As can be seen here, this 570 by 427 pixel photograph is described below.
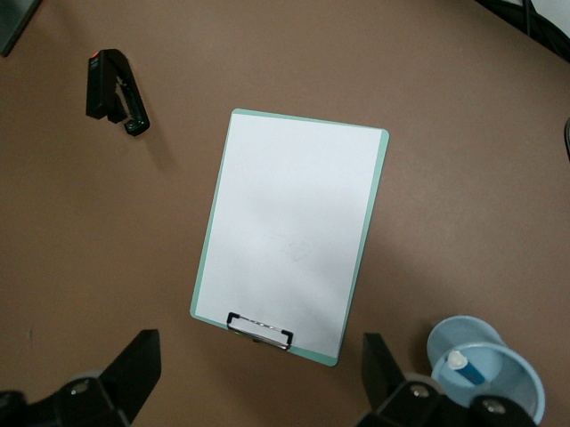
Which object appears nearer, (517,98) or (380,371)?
(380,371)

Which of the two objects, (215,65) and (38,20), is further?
(38,20)

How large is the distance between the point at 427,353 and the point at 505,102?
0.306 metres

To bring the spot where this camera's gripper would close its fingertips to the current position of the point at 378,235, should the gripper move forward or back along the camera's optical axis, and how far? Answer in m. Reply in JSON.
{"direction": "forward", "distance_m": 0.266}

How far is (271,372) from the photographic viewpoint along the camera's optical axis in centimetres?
46.6

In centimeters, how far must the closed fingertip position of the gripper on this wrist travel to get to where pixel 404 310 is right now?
30.2

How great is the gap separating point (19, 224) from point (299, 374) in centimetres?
56.4

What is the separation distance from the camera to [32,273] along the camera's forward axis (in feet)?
1.988

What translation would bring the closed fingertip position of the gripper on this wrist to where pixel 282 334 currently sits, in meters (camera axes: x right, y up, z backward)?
(0.005, -0.099, -0.293)

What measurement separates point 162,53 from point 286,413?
56.0 centimetres

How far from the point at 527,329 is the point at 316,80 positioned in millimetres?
391

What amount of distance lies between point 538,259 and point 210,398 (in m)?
0.458

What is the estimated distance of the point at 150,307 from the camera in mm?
528

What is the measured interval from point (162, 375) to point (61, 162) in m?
0.401

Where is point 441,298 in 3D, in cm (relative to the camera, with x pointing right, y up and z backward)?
(18.2, -9.9, -40.5)

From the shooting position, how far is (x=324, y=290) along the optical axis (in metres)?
0.445

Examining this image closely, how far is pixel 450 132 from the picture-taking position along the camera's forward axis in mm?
408

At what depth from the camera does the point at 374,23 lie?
17.29 inches

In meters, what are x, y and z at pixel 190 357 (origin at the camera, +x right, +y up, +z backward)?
(-0.143, -0.209, -0.504)

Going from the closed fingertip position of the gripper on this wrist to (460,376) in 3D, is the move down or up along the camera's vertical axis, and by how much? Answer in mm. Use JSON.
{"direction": "down", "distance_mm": 120}

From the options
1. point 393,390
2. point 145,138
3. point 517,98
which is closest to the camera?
point 393,390

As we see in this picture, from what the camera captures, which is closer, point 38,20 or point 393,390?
point 393,390

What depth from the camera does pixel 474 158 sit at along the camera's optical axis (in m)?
0.399

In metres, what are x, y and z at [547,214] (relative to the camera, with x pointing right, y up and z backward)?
(0.286, 0.000, -0.376)

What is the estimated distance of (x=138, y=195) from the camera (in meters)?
0.542

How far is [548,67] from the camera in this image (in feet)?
1.248

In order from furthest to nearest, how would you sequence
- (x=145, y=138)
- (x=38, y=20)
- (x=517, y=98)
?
(x=38, y=20), (x=145, y=138), (x=517, y=98)
